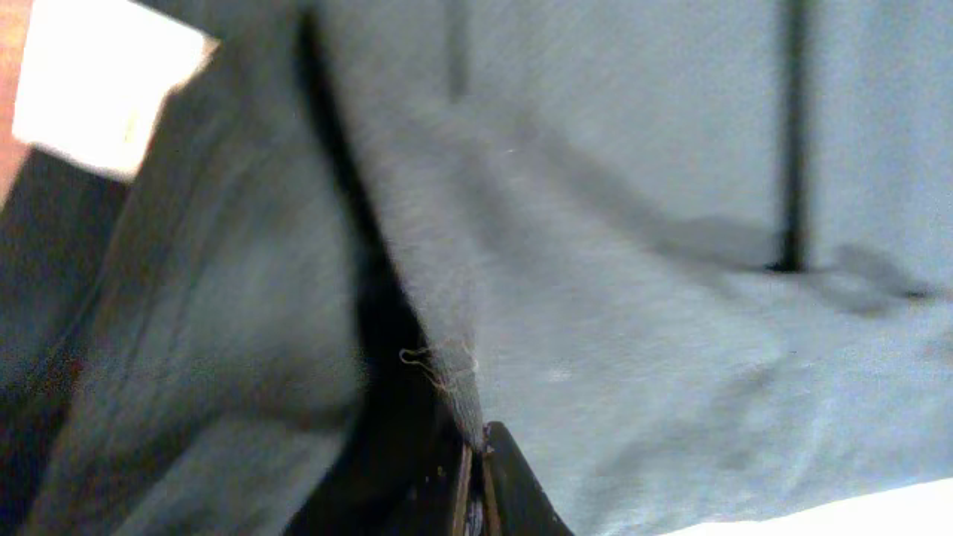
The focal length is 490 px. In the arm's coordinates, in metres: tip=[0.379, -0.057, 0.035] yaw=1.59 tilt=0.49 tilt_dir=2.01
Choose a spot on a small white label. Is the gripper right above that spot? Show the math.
Small white label: at (110, 54)
Going straight down, the gripper lands at: (407, 358)
Gap right in the picture ≈ -0.056 m
Gap up in the picture ≈ 0.073 m
Picture right, in the arm's axes = (cos(yaw), sin(yaw)) = (cos(1.59), sin(1.59)) = (-0.019, 1.000)
Picture up, in the arm's axes = (-sin(yaw), cos(yaw)) = (-1.000, -0.019)
Move = gap right × picture right + gap up × picture up = -0.056 × (-0.019, 1.000) + 0.073 × (-1.000, -0.019) = (-0.072, -0.057) m
Goal = tip + move = (0.379, -0.057) + (-0.072, -0.057) = (0.307, -0.114) m
Length of the move = √((-0.072)² + (-0.057)²) = 0.092 m
Lined up (within 0.02 m)? 0.092 ≥ 0.02, so no
